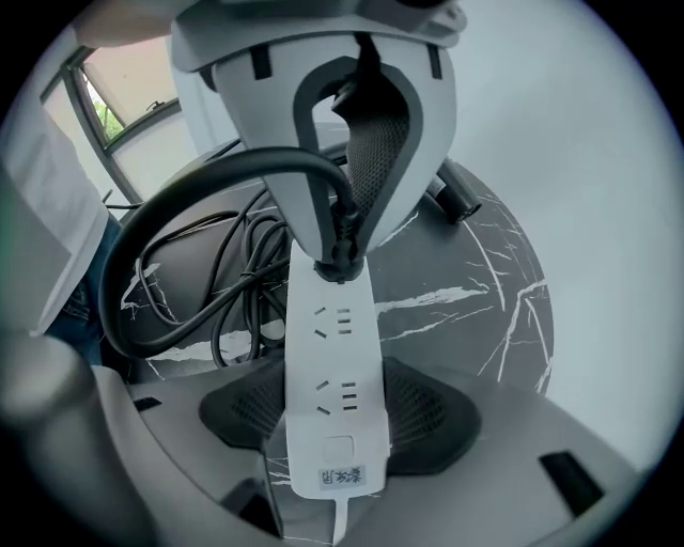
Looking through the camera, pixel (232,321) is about 0.111 meters away.
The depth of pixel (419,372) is 0.060 meters.
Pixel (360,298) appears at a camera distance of 0.101 meters.
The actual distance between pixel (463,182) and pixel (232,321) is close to 0.290 meters.
